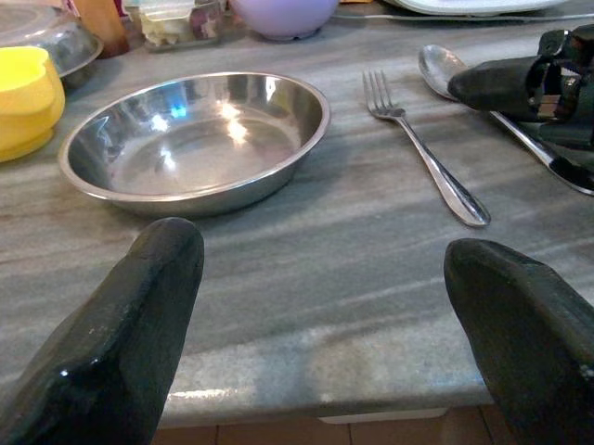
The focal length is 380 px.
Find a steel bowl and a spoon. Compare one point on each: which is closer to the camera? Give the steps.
Steel bowl: pixel (197, 146), depth ~ 26.6 cm
Spoon: pixel (440, 64), depth ~ 31.2 cm
Comparison: 26.6 < 31.2
Closer to the camera: steel bowl
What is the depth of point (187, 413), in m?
0.137
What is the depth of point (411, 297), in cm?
16.5
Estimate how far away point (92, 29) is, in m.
0.434
